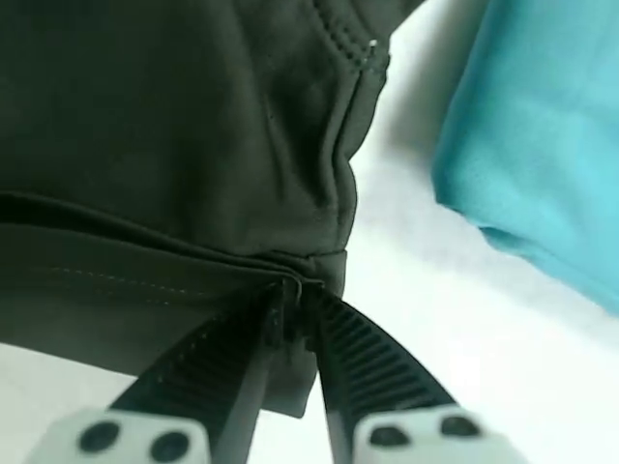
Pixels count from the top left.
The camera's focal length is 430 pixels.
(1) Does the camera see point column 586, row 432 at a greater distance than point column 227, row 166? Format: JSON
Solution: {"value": true}
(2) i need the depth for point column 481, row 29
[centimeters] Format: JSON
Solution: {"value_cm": 10.6}
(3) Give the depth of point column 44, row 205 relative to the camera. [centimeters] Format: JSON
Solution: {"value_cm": 11.5}
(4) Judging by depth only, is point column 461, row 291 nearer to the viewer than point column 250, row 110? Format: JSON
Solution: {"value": false}
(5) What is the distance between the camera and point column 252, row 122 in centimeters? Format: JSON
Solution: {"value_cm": 11.1}
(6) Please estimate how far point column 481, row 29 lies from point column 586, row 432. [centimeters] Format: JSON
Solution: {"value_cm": 13.6}
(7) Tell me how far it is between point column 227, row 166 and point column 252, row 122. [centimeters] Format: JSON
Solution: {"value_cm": 1.3}
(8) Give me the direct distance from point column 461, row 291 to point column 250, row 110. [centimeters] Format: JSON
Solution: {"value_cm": 8.1}
